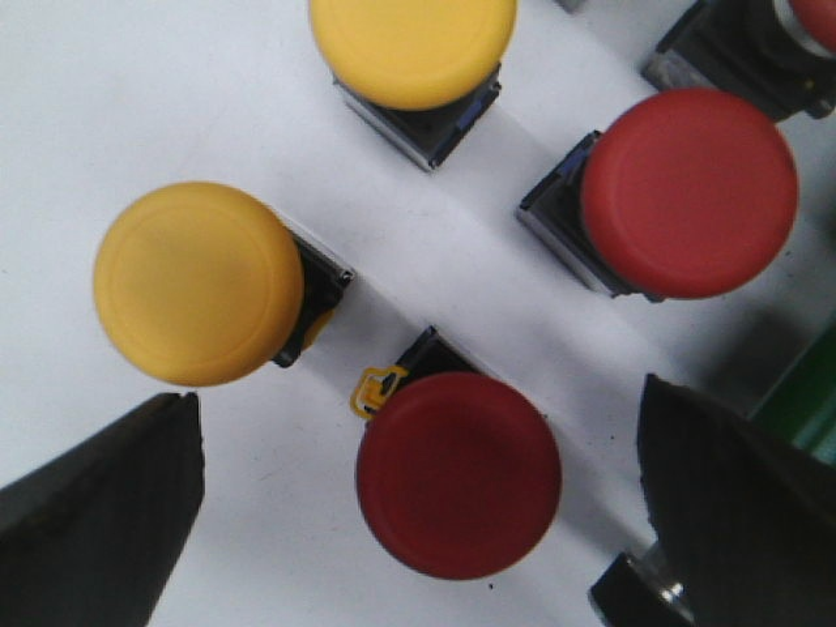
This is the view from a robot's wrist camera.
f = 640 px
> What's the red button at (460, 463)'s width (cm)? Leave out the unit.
3.8
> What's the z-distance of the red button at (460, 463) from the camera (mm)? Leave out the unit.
118
